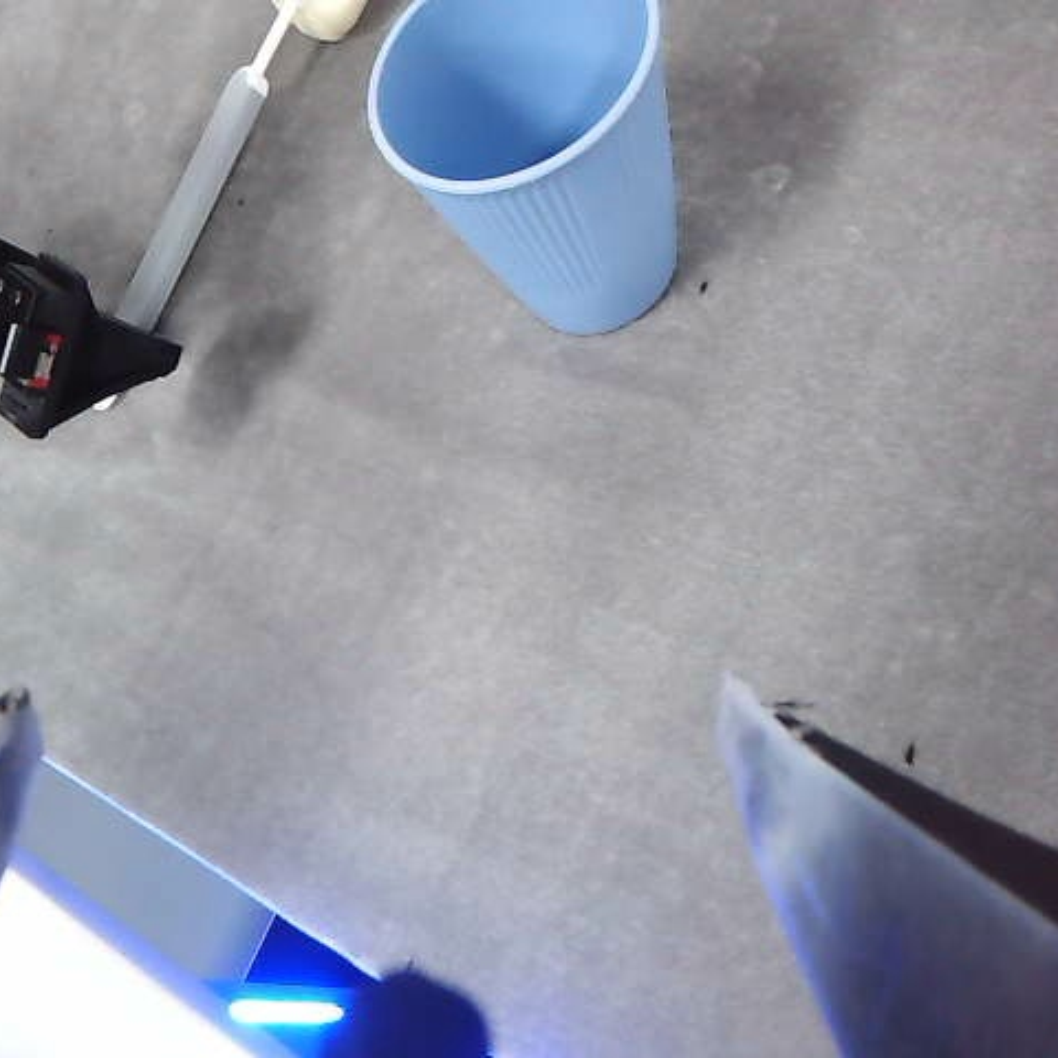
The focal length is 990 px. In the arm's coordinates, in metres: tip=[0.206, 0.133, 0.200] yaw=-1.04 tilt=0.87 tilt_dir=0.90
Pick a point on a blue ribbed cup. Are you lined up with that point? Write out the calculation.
Blue ribbed cup: at (516, 111)
Where the gripper would land if lowered vertically: (634, 861)
Offset right in the image ≈ -0.004 m
Offset up in the image ≈ 0.227 m
Image right, in the arm's axes = (cos(yaw), sin(yaw)) = (cos(-1.04), sin(-1.04)) = (0.506, -0.862)
Image up, in the arm's axes = (-sin(yaw), cos(yaw)) = (0.862, 0.506)
Move = offset right * image right + offset up * image up = -0.004 * (0.506, -0.862) + 0.227 * (0.862, 0.506) = (0.194, 0.118) m
Target = tip + move = (0.206, 0.133) + (0.194, 0.118) = (0.400, 0.251) m
Distance to move = sqrt(0.194^2 + 0.118^2) = 0.227 m
Lined up (within 0.02 m)? 0.227 >= 0.02, so no
